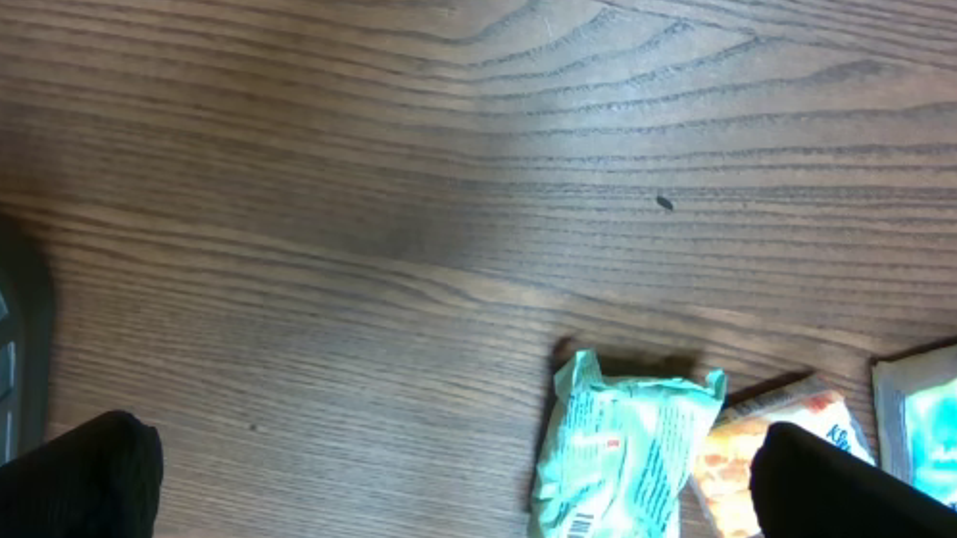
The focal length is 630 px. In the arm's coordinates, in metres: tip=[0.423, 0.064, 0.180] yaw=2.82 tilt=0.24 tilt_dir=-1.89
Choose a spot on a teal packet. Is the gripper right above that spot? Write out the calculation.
Teal packet: pixel (629, 427)
Spot straight below the gripper: (449, 218)
Gap right in the picture: about 0.078 m
Gap up in the picture: about -0.087 m
Picture right, in the arm's axes = (cos(yaw), sin(yaw)) = (cos(2.82), sin(2.82)) = (-0.949, 0.316)
Picture up, in the arm's axes = (-sin(yaw), cos(yaw)) = (-0.316, -0.949)
Move = gap right * picture right + gap up * picture up = 0.078 * (-0.949, 0.316) + (-0.087) * (-0.316, -0.949) = (-0.047, 0.107) m
New position = tip + move = (0.423, 0.064) + (-0.047, 0.107) = (0.376, 0.171) m
Distance to move = sqrt((-0.047)^2 + 0.107^2) = 0.117 m
Lined up (within 0.02 m)? 0.117 >= 0.02, so no
